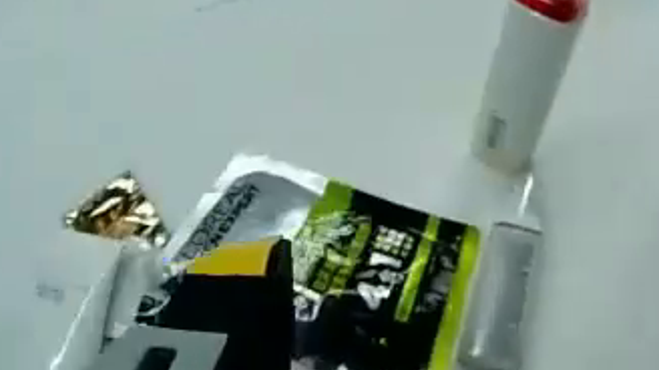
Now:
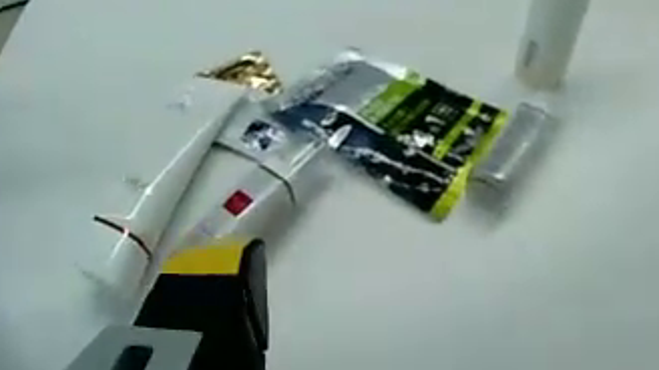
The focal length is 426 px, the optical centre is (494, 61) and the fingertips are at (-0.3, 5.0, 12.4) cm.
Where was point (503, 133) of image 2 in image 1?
[479, 270]
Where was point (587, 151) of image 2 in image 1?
[584, 260]
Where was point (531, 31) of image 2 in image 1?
[494, 103]
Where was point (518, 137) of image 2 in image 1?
[500, 274]
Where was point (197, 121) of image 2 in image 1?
[74, 313]
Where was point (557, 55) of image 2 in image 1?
[529, 131]
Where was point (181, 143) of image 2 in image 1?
[55, 352]
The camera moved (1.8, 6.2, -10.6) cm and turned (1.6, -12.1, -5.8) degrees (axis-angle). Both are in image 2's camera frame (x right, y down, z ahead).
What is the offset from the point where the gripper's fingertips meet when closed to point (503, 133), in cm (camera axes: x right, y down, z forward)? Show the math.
Match in image 1: (479, 270)
Lens distortion: too large to triangulate
Depth: about 28.2 cm
Right of the camera = (x - centre x) * depth / focal length = (503 - 494) * 28.2 / 426 = 0.6 cm
Down from the camera = (y - centre y) * depth / focal length = (133 - 61) * 28.2 / 426 = 4.8 cm
From the fingertips = (right, down, depth) - fingertips = (0.6, 4.8, 28.2) - (-0.3, 5.0, 12.4) = (0.9, -0.2, 15.8) cm
Between the fingers? no
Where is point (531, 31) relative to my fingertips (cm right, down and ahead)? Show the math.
Match in image 1: (494, 103)
Lens distortion: small
With the camera's turn undone = (494, 103) rotated by (-1.6, 12.1, 5.8) degrees = (580, 121)
Disparity in y = 121 - 31 = 90 px
Pixels from centre = 121 - 61 = 60 px
Depth = (focal length * move down - pixels from centre * move ahead) / disparity = (426 * 6.2 - 60 * (-10.6)) / 90 = (2641.2 - (-636)) / 90 = 3277.2 / 90 = 36.4 cm
Right of the camera = (x - centre x) * depth / focal length = (531 - 494) * 36.4 / 426 = 3.2 cm
Down from the camera = (y - centre y) * depth / focal length = (31 - 61) * 36.4 / 426 = -2.6 cm
From the fingertips = (right, down, depth) - fingertips = (3.2, -2.6, 36.4) - (-0.3, 5.0, 12.4) = (3.5, -7.6, 24.0) cm
Between the fingers? no
